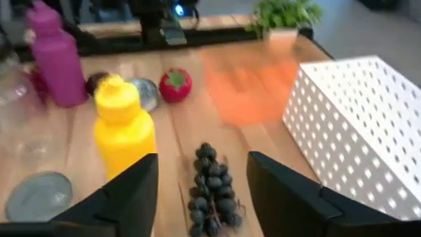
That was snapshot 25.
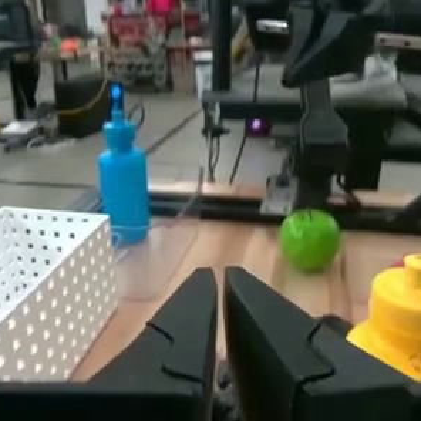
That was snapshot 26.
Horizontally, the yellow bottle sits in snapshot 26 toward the right.
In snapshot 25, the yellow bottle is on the left.
